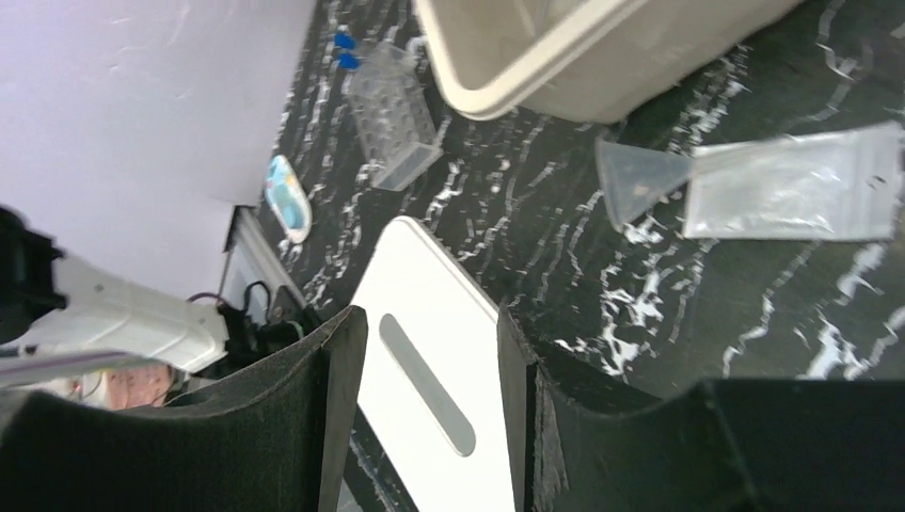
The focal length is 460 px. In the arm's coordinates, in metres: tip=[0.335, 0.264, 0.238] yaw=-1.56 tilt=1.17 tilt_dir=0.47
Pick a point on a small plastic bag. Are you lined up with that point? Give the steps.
Small plastic bag: pixel (809, 187)
Going straight down, the gripper lands at: (677, 309)
Gap right in the image ≈ 0.075 m
Gap up in the image ≈ 0.067 m
Image right, in the arm's axes = (cos(yaw), sin(yaw)) = (cos(-1.56), sin(-1.56)) = (0.011, -1.000)
Image up, in the arm's axes = (-sin(yaw), cos(yaw)) = (1.000, 0.011)
Move = gap right × image right + gap up × image up = 0.075 × (0.011, -1.000) + 0.067 × (1.000, 0.011) = (0.068, -0.074) m
Goal = tip + move = (0.335, 0.264) + (0.068, -0.074) = (0.403, 0.190) m
Length of the move = √(0.068² + (-0.074)²) = 0.100 m
Lined up (within 0.02 m)? 0.100 ≥ 0.02, so no
